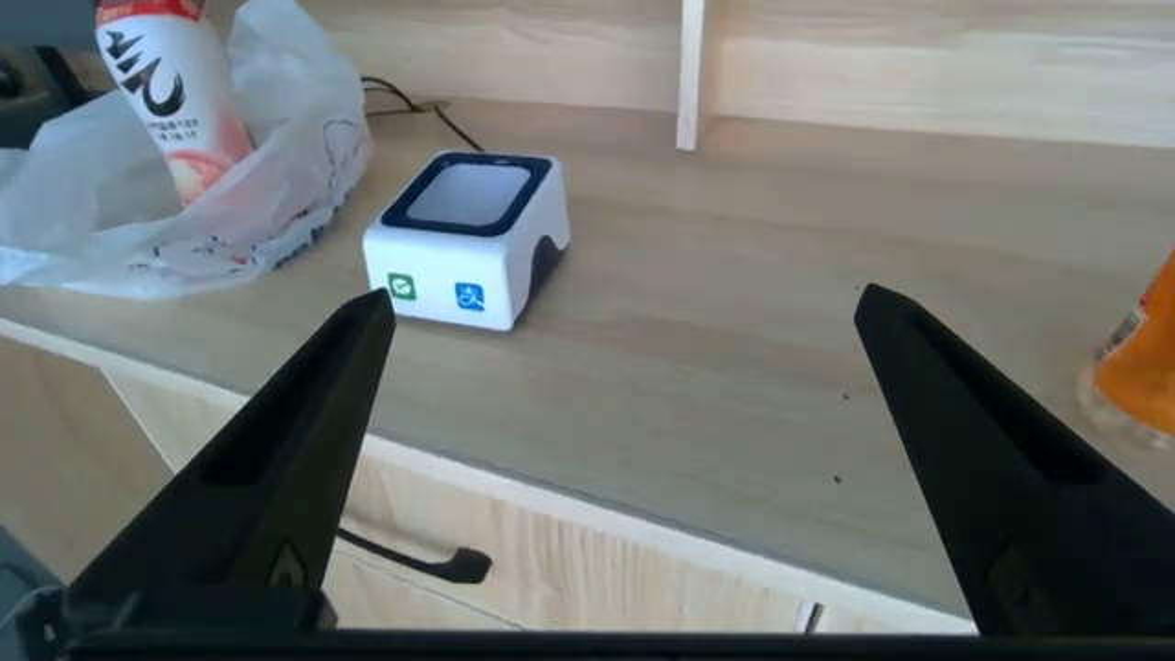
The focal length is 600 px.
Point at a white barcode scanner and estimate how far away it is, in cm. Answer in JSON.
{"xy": [467, 239], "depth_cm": 33.5}
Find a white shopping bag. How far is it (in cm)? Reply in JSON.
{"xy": [111, 202], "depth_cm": 48.8}
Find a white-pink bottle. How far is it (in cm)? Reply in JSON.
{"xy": [169, 101], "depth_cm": 37.5}
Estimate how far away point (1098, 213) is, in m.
0.436
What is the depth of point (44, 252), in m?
0.334
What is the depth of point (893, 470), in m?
0.267
